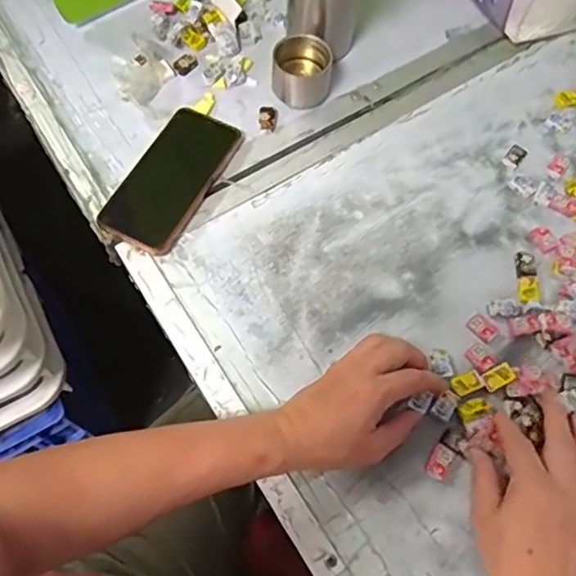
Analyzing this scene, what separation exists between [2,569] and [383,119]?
0.535 m

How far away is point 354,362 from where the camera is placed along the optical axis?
486 millimetres

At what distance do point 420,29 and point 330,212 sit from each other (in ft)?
0.898

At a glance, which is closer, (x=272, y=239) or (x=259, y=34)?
(x=272, y=239)

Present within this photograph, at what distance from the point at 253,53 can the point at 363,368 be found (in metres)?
0.395

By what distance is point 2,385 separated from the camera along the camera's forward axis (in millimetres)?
614

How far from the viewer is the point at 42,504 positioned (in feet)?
1.168

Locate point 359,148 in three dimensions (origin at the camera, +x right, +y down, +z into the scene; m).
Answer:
(0.077, -0.149, 0.626)

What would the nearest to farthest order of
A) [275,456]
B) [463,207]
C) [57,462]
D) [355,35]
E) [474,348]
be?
[57,462]
[275,456]
[474,348]
[463,207]
[355,35]

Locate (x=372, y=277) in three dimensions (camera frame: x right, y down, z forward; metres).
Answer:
(0.082, -0.010, 0.567)

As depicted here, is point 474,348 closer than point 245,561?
Yes

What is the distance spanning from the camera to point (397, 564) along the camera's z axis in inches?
18.23

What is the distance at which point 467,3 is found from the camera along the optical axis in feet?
2.299

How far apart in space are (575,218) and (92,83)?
0.533 metres

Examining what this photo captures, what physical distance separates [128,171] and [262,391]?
266 mm

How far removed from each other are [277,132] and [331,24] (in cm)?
13.1

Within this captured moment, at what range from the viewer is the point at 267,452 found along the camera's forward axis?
44.3 cm

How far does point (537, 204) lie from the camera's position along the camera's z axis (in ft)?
1.961

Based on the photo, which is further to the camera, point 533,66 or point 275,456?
point 533,66

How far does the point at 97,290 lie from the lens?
111.5 cm

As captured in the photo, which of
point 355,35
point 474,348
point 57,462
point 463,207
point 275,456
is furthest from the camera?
point 355,35

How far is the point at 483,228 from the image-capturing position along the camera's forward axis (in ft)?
1.930

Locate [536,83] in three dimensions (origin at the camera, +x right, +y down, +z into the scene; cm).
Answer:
(28.4, -23.4, 66.8)
